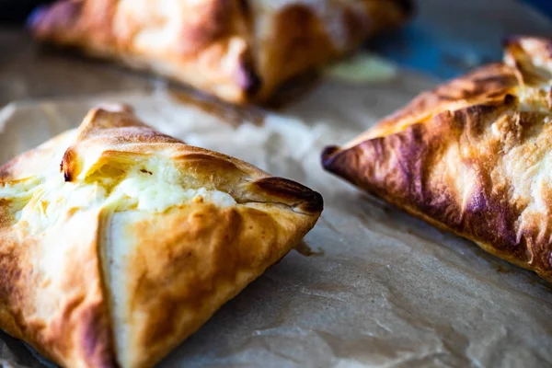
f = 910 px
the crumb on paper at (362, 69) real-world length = 2.5 centimeters.
